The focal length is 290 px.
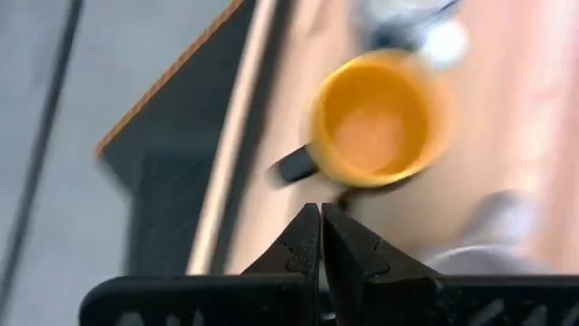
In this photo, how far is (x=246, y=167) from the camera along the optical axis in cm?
34.4

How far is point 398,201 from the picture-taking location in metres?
0.281

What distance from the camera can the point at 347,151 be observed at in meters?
0.187

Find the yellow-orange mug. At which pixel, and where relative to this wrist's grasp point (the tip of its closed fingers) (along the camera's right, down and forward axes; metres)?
(380, 118), offset (0.049, -0.051, 0.085)

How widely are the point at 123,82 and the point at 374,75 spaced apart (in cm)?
153.4

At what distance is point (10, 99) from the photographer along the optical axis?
153.0cm

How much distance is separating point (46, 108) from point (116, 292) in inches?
76.08

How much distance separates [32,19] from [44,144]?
682mm

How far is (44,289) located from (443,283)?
1.898 metres

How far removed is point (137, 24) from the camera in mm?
1411

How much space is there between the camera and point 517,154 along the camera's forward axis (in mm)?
265

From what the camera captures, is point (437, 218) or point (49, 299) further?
point (49, 299)

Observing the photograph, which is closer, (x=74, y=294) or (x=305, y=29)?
(x=305, y=29)

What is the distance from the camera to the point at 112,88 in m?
1.413

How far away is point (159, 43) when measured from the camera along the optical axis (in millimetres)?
1379

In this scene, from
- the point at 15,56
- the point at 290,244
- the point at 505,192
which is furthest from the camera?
the point at 15,56

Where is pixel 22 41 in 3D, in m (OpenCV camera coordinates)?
(-1.435, -0.660, 1.540)

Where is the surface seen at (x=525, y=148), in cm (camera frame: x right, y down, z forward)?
(21.3, -1.6, 26.4)
